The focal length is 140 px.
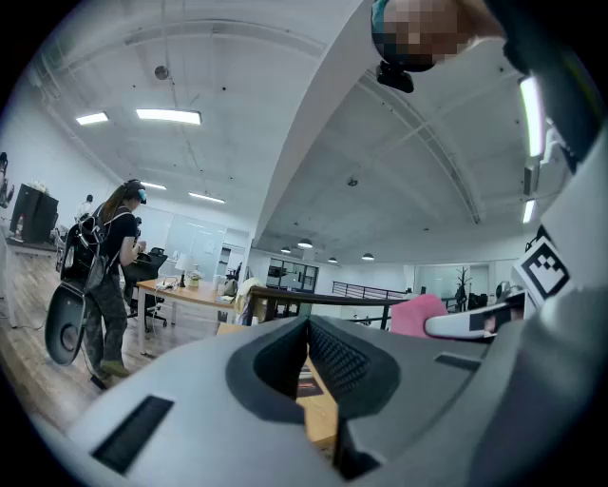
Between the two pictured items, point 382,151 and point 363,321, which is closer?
point 363,321

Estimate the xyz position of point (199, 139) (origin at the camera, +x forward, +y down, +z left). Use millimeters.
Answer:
(2462, -2432, 2407)

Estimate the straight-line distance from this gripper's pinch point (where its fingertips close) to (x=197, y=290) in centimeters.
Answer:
175.1

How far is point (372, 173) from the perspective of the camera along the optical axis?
8.883ft

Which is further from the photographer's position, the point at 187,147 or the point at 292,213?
the point at 292,213

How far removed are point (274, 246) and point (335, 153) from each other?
470.5 cm

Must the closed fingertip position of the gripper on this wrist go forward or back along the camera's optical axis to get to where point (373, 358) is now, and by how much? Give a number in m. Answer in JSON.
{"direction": "back", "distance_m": 0.055}

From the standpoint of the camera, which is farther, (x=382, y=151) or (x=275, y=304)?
(x=382, y=151)

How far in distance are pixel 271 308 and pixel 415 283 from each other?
597.7 cm

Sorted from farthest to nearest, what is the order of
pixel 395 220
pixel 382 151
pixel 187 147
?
pixel 395 220, pixel 187 147, pixel 382 151

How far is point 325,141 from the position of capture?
223.1 centimetres

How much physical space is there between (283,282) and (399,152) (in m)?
5.772

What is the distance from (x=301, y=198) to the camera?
4.094 m

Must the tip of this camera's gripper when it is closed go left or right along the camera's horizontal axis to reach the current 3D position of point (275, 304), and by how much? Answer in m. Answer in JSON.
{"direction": "left", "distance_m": 0.227}

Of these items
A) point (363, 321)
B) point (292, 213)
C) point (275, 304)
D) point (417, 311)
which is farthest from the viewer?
point (292, 213)

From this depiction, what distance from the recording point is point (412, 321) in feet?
0.487

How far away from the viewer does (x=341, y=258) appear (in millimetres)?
6357

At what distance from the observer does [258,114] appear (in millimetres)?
1982

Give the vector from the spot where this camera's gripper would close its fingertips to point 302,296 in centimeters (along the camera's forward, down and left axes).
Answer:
(103.5, 38.4, 1.5)

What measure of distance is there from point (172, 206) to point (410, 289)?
389.15 inches

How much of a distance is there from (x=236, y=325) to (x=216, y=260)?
4661mm

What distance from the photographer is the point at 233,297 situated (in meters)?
1.351

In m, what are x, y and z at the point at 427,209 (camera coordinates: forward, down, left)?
(3.202, -0.943, -3.435)

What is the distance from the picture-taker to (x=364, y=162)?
2.491 meters

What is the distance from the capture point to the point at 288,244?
6.389 m

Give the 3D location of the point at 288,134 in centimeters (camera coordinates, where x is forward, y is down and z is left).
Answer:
(92.6, -82.4, 11.4)

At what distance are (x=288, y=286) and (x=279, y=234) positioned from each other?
2347mm
